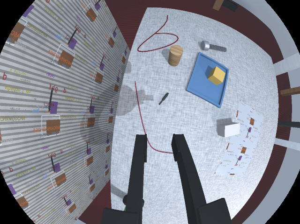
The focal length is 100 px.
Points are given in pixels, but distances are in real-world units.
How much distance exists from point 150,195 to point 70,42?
2.187ft

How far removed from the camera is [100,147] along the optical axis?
61.5cm

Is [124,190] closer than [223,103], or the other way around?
[223,103]

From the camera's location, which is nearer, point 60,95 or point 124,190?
point 60,95

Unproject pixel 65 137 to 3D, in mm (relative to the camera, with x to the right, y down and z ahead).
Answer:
(-356, 110, 307)

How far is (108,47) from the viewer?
1.576ft

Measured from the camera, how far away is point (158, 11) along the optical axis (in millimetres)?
301

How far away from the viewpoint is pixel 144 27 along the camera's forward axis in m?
0.305

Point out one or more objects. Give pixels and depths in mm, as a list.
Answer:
- cylinder (175, 55): 227 mm
- bolt (206, 46): 251 mm
- block (228, 129): 234 mm
- tray (203, 84): 281 mm
- plug (164, 98): 288 mm

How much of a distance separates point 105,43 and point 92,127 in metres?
0.496

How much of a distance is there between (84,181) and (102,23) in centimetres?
90.5

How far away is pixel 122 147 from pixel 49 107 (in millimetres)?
298

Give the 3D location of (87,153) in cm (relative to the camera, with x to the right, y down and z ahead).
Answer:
(-36.4, 24.0, 47.3)

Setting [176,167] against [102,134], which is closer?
[176,167]

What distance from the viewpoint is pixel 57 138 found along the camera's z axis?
260mm

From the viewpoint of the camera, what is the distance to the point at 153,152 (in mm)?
296

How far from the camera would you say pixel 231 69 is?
0.892 feet

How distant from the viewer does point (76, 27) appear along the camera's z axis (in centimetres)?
21.2
